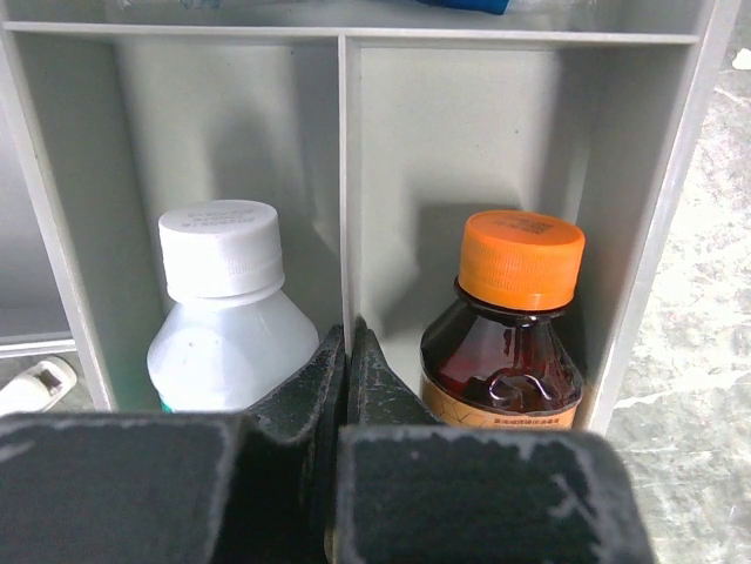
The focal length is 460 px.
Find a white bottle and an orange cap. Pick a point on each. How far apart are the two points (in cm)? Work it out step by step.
White bottle: at (232, 340), depth ~ 10.6 cm
Orange cap: at (520, 255), depth ~ 10.0 cm
Gap in the image plane ~ 6.7 cm
Depth gap = 10.6 - 10.0 = 0.6 cm
Total distance = sqrt(gap in the image plane**2 + depth gap**2) = sqrt(6.7**2 + 0.6**2) = 6.7 cm
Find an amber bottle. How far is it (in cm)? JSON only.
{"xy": [499, 370], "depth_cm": 10.8}
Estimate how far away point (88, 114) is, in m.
0.111
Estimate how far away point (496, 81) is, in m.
0.123
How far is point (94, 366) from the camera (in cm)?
11.9
